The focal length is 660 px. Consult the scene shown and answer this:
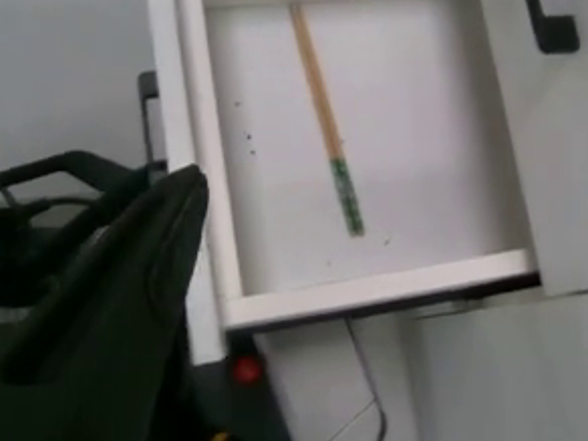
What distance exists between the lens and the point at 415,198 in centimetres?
62.7

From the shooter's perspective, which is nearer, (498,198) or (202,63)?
(202,63)

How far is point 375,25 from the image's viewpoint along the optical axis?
2.154ft

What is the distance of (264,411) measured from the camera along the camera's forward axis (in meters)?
0.722

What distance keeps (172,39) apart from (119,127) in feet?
1.920

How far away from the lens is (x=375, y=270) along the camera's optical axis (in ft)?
2.016

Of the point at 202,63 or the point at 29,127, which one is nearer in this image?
the point at 202,63

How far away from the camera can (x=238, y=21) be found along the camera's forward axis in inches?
25.85

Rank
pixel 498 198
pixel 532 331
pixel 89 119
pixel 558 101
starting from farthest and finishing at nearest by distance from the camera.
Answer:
pixel 89 119, pixel 498 198, pixel 532 331, pixel 558 101

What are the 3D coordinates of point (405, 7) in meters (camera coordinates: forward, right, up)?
(0.660, 0.115, 0.221)

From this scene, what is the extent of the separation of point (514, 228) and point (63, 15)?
30.78 inches

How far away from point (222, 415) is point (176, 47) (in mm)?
421

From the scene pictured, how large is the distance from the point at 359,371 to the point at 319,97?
0.311 m

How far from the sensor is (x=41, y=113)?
1038mm

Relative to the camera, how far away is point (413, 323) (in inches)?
31.93

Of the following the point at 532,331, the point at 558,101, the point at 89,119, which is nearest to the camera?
the point at 558,101

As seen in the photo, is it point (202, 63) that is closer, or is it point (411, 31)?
point (202, 63)

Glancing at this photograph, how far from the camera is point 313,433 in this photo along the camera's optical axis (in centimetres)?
72.8

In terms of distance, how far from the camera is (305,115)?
641 mm

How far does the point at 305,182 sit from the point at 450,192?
14.1cm

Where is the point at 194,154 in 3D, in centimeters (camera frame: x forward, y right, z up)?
(46.5, -6.6, 4.6)

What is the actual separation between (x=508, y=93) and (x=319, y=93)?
0.768ft

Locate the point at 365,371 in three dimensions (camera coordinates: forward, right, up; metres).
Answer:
(0.741, 0.082, -0.171)
